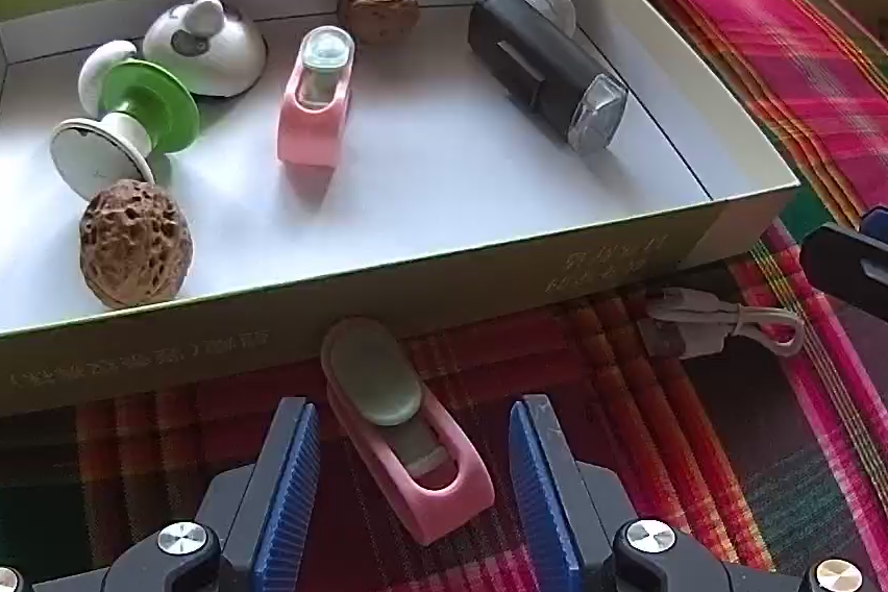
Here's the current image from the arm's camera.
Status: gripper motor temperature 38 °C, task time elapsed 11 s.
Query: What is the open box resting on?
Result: It is resting on a colourful plaid cloth.
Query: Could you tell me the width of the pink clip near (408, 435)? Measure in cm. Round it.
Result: 2 cm
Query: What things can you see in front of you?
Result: Pink clip-like objects, walnuts, a black light, a white cable, white and green objects, a box
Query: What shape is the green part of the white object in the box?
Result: A round disc
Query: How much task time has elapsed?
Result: The elapsed task time is 11 s.
